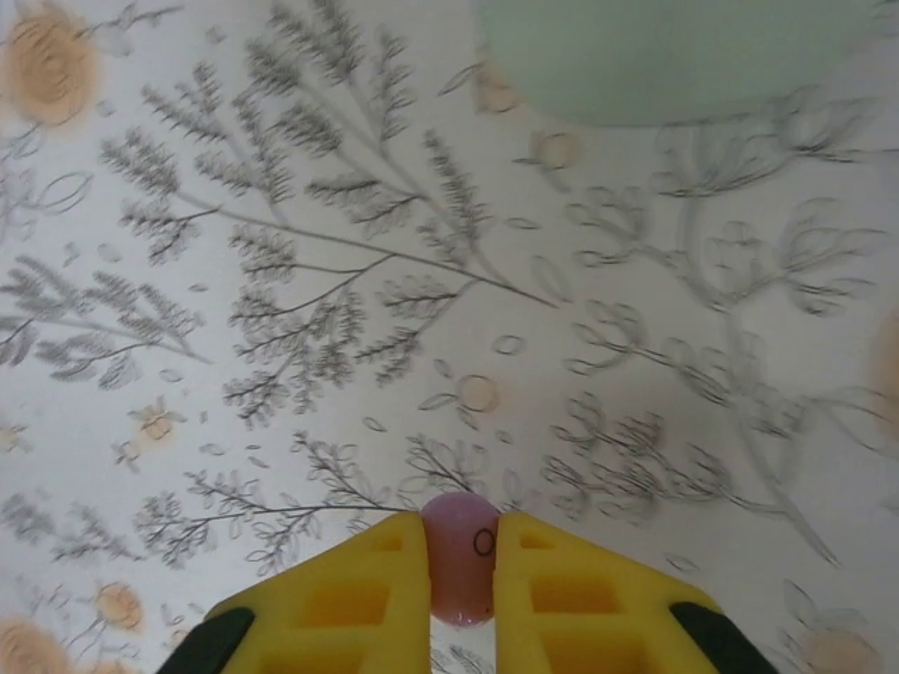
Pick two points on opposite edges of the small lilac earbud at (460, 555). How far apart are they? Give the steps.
Real span ≈ 2.1 cm
Opposite edges: (460, 492), (460, 625)
Span in the image = 625 − 492 = 133 px
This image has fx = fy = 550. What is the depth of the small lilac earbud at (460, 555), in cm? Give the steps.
Depth = focal length × real span / span in the image = 550 × 2.1 / 133 = 8.7 cm
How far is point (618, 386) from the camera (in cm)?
11.6
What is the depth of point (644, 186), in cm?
10.7
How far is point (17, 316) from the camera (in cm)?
16.3
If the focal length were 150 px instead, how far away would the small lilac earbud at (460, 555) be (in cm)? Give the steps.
Depth = focal length × real span / span in the image = 150 × 2.1 / 133 = 2.4 cm
